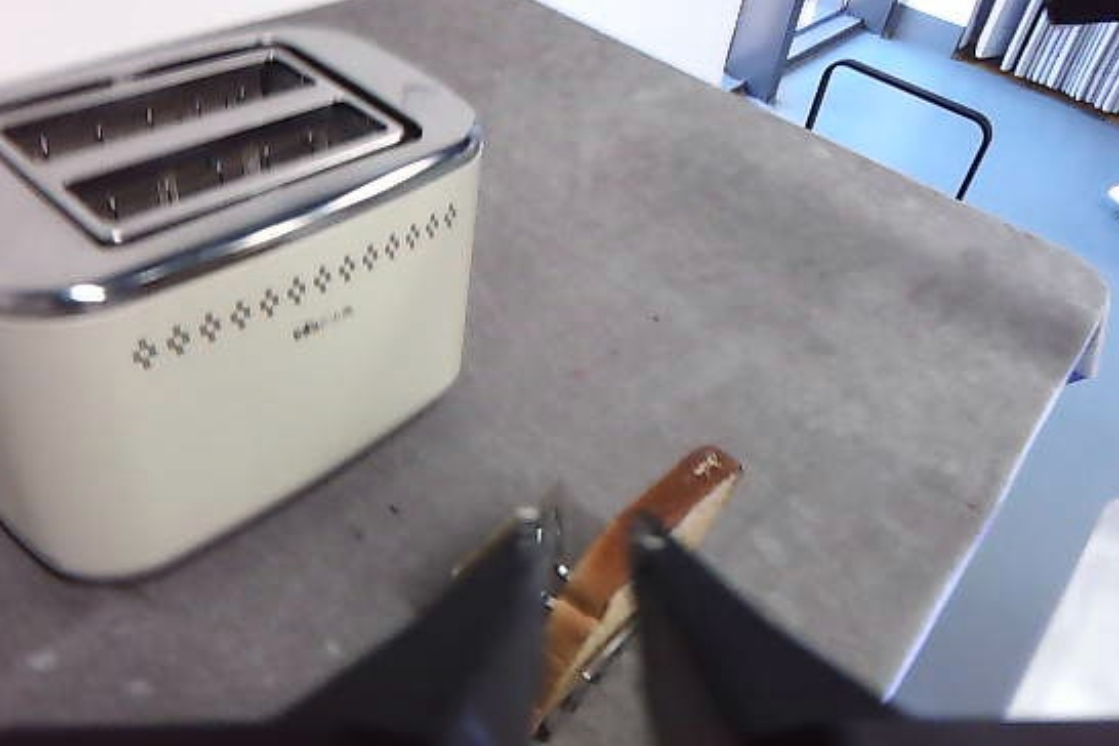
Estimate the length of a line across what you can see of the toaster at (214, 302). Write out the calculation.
Physical span ≈ 22.9 cm
Opposite edges: (150, 52), (266, 506)
Span in the image = √((266 − 150)² + (506 − 52)²) = 469 px
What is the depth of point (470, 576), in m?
0.109
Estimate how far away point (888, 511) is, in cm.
56.1
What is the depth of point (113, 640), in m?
0.422
